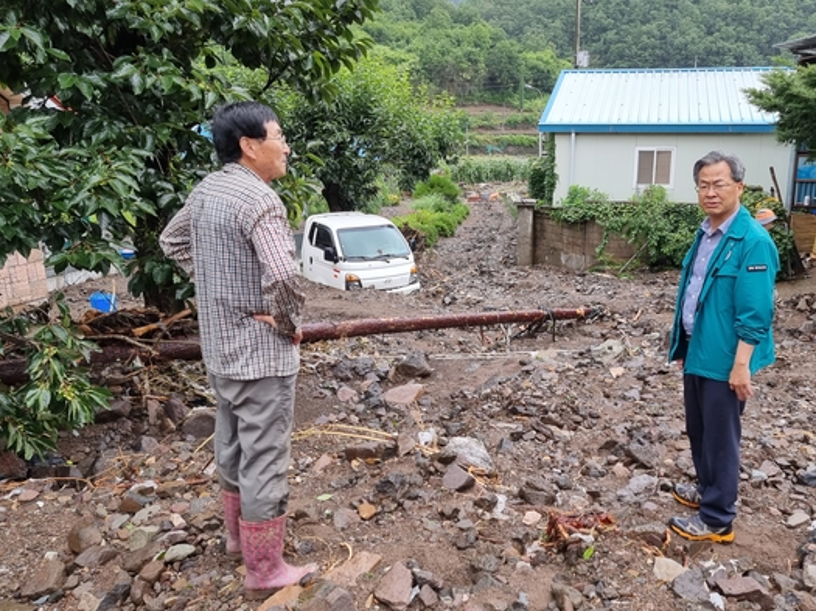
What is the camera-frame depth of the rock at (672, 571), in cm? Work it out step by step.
Edges: (652, 569), (688, 569)
Real size across the view ≈ 16.0 cm
Apparent size = 688 - 652 = 36 px
Focal length ≈ 680 px
Distance from the camera = focal length × real size / apparent size = 680 × 16.0 / 36 = 302.2 cm
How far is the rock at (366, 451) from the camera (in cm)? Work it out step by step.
Edges: (343, 450), (396, 449)
Real size across the view ≈ 31.1 cm
Apparent size = √((396 - 343)² + (450 - 449)²) = 53 px
Distance from the camera = focal length × real size / apparent size = 680 × 31.1 / 53 = 399.0 cm
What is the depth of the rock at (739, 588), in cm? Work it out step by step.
Edges: (718, 589), (767, 588)
Real size across the view ≈ 20.8 cm
Apparent size = √((767 - 718)² + (589 - 588)²) = 49 px
Distance from the camera = focal length × real size / apparent size = 680 × 20.8 / 49 = 288.7 cm
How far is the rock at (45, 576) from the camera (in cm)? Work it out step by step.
Edges: (60, 559), (24, 598)
Real size across the view ≈ 22.6 cm
Apparent size = √((60 - 24)² + (598 - 559)²) = 53 px
Distance from the camera = focal length × real size / apparent size = 680 × 22.6 / 53 = 290.0 cm
